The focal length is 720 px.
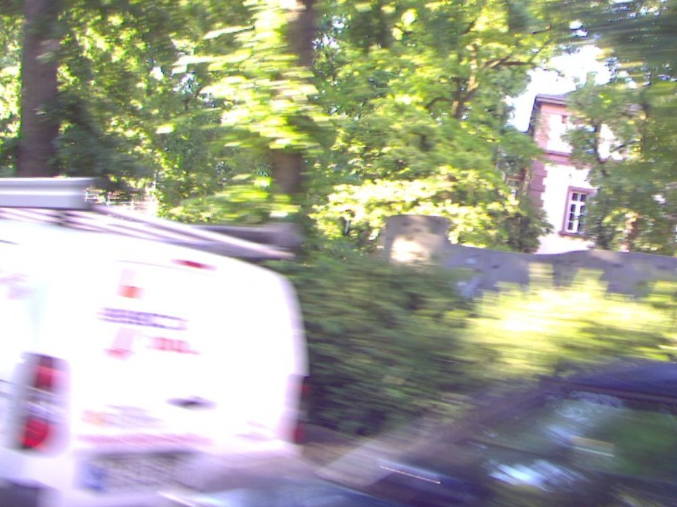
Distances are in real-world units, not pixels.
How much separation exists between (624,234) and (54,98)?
1882cm

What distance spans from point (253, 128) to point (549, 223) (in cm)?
3167

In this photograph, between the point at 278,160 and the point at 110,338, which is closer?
the point at 110,338

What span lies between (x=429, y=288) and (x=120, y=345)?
15.2ft

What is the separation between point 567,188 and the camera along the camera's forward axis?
1492 inches

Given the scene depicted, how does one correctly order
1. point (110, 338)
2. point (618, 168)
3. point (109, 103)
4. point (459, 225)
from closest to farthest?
point (110, 338), point (618, 168), point (109, 103), point (459, 225)

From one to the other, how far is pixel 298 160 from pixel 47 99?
579cm

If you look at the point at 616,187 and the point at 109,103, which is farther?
the point at 616,187

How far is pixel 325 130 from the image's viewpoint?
339 inches

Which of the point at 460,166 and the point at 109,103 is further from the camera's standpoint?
the point at 460,166

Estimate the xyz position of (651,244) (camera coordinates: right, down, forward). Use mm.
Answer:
(10563, -379, 23105)

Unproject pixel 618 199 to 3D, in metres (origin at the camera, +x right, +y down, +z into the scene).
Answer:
(8.50, -1.63, 20.99)

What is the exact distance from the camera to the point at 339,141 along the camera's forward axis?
918cm

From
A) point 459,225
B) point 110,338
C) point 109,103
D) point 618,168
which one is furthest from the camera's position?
point 459,225

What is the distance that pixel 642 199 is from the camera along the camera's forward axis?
20747mm

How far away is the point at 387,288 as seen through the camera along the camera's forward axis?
25.2ft

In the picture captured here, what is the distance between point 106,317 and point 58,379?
13.8 inches

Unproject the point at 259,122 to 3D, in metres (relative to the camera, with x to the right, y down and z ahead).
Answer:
(-0.86, -1.45, 8.88)

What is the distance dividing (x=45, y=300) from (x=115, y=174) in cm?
893

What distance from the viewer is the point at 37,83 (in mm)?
12499

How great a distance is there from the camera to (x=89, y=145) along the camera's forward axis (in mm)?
12058

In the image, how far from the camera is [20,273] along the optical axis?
375 cm

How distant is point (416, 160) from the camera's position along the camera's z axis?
843 inches
